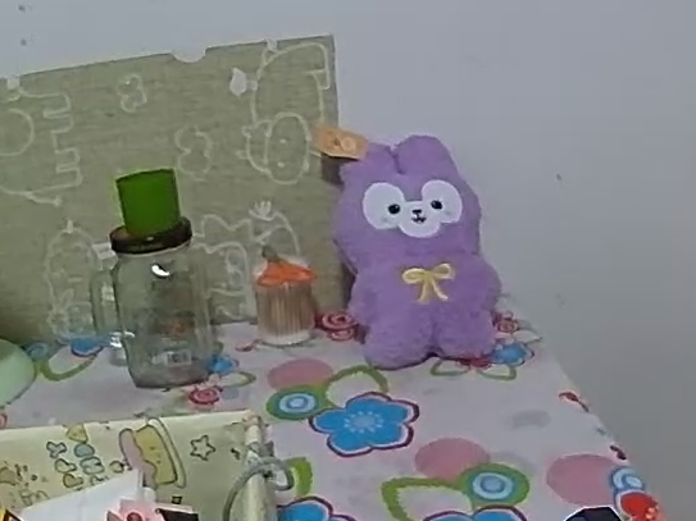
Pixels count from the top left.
From the camera's view, which way should the purple plush rabbit be slid if it is meant to get closer to the green lid sideways: left or right?
left
Panning a tight window horizontally from the purple plush rabbit toward the green lid: is that a pan to the right or left?
left
